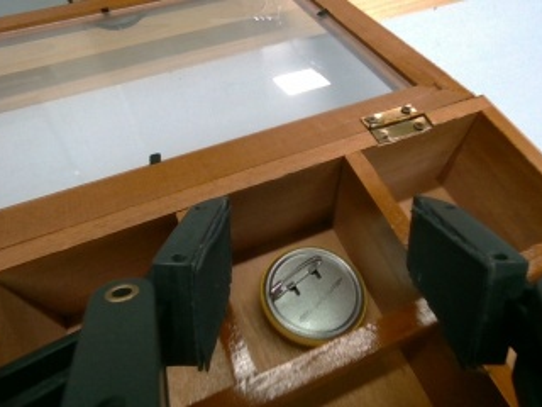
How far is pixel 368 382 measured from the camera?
0.455 ft

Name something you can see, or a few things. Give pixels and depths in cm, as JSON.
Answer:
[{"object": "round pin badge", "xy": [312, 295], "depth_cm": 14.2}]

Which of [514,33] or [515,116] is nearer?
[515,116]

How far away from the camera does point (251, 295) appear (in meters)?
0.158

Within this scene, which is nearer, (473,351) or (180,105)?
(473,351)

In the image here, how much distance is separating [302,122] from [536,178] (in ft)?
0.297

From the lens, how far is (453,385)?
115 millimetres

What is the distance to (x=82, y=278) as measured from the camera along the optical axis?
5.17 inches

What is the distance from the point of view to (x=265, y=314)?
15.1 centimetres

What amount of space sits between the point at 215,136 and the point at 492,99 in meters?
0.171

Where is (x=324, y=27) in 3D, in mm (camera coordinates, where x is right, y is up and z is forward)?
(32, 105, 220)

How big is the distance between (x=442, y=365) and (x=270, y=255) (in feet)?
0.264

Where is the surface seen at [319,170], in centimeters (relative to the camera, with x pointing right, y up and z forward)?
(1.8, 1.2, 13.6)

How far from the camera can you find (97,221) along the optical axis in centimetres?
12.1

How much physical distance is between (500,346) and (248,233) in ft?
0.332

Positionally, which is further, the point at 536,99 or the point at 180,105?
the point at 536,99

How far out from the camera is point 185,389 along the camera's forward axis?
0.142 meters

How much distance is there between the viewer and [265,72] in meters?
0.207
